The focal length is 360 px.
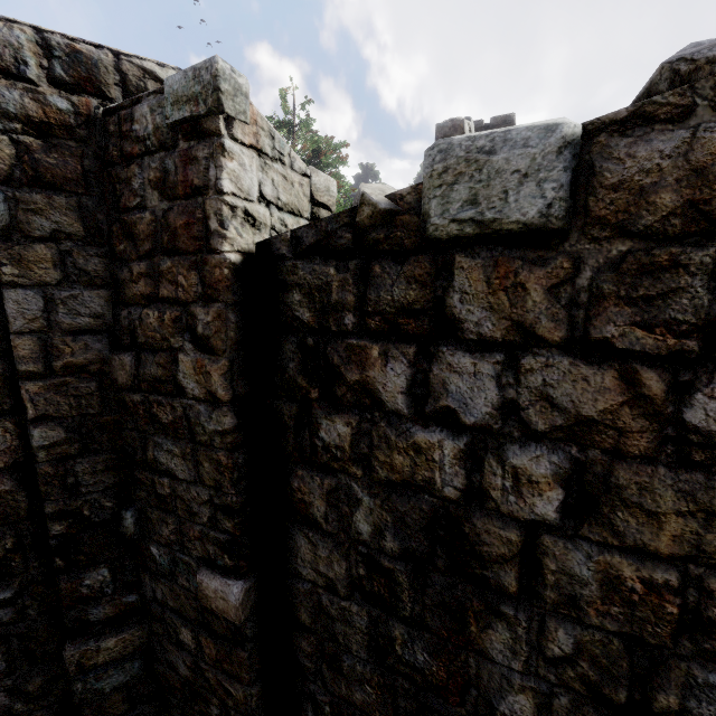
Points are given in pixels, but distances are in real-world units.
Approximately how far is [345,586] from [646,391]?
7.35ft

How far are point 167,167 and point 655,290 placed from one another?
281cm

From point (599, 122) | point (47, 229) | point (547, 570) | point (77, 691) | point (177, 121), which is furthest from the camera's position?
point (77, 691)

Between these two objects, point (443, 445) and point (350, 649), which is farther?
point (350, 649)

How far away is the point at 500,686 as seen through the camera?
7.04ft

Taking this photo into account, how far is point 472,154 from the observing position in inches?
66.9

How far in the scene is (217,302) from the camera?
2.29 metres

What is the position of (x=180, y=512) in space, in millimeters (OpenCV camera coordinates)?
(-1392, 1216, 2811)

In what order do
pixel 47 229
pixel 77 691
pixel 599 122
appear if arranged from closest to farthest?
pixel 599 122, pixel 47 229, pixel 77 691

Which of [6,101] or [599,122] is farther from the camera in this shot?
[6,101]

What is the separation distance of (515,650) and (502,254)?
223 cm

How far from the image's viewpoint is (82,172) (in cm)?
256

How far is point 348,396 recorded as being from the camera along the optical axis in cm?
227

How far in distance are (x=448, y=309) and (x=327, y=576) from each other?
2106 mm

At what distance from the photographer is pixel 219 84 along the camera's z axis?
6.77 ft

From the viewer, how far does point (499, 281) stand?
180 centimetres

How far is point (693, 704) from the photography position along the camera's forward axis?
1.71 meters

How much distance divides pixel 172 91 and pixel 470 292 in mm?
2185

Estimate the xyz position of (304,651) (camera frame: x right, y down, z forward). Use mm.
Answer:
(-425, 2349, 2863)

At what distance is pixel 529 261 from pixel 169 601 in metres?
3.83

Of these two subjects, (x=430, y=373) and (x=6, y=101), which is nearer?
(x=430, y=373)

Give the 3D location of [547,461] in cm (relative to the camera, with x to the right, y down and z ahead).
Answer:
(96, 52, 181)

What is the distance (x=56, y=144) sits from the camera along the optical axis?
2473 millimetres
